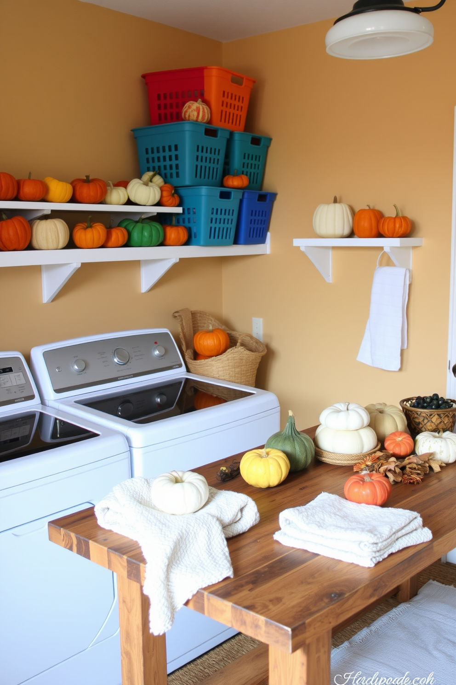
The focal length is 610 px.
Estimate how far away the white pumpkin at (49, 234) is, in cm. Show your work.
Endpoints: (31, 234), (69, 234)
Physical size ~ 13.8 cm
Size in pixels = 69 - 31 = 38 px
Distance = focal length * physical size / size in pixels = 610 * 13.8 / 38 = 221.5 cm
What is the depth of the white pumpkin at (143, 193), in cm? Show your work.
Endpoints: (126, 191), (160, 191)
Physical size ~ 13.8 cm
Size in pixels = 160 - 126 = 34 px
Distance = focal length * physical size / size in pixels = 610 * 13.8 / 34 = 247.6 cm
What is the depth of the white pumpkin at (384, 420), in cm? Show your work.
Endpoints: (369, 404), (383, 442)
Physical size ~ 12.0 cm
Size in pixels = sqrt((383 - 369)**2 + (442 - 404)**2) = 40 px
Distance = focal length * physical size / size in pixels = 610 * 12.0 / 40 = 183.0 cm
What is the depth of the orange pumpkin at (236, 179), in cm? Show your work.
Endpoints: (222, 180), (249, 180)
Physical size ~ 12.1 cm
Size in pixels = 249 - 222 = 27 px
Distance = focal length * physical size / size in pixels = 610 * 12.1 / 27 = 273.4 cm
